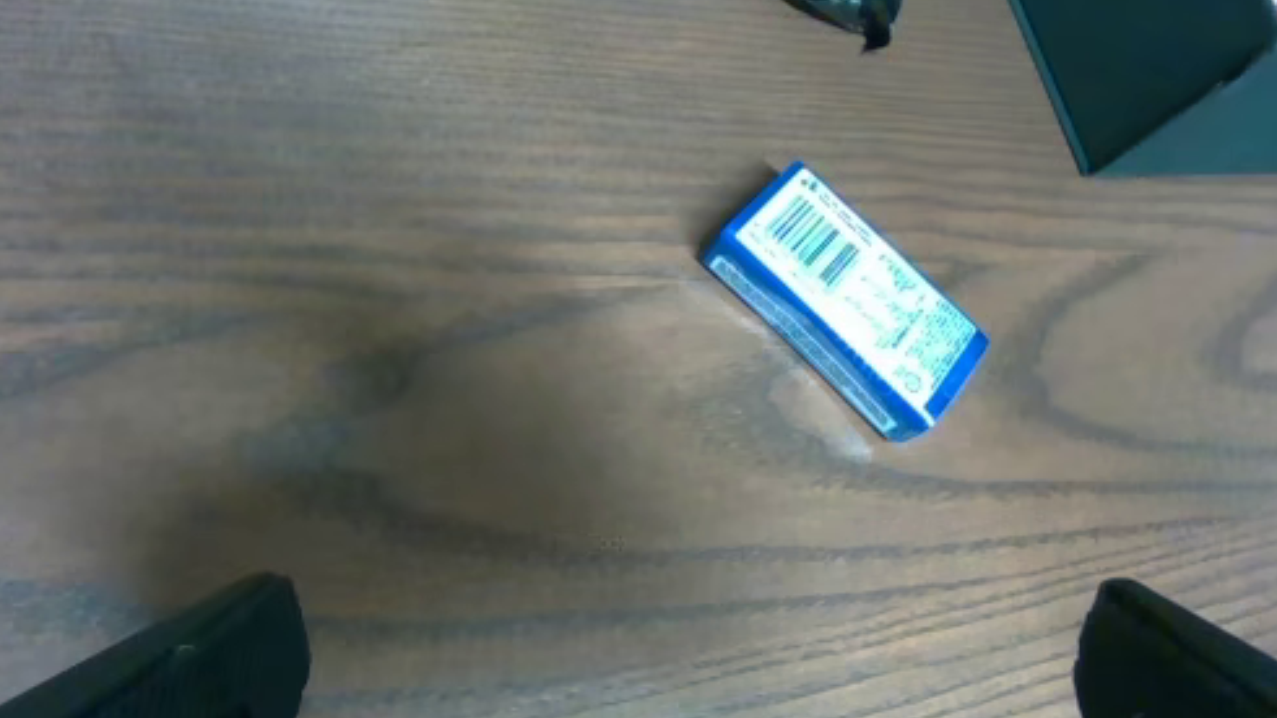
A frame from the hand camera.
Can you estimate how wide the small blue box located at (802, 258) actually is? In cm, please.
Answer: 4.0 cm
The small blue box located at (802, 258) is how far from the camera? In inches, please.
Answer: 8.9 in
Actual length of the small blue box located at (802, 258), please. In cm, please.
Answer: 7.5 cm
